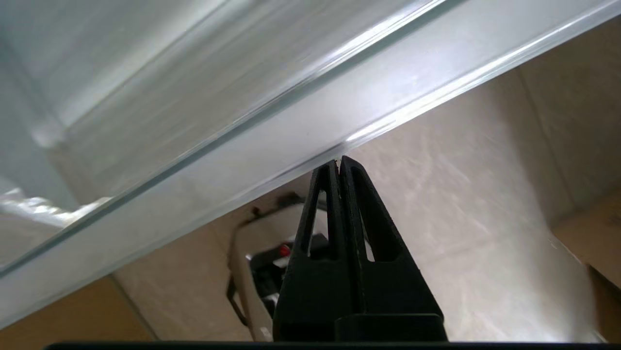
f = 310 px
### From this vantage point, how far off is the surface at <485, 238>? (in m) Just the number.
0.997

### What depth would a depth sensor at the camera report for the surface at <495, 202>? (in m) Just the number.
0.961

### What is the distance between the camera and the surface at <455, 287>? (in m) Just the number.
1.062

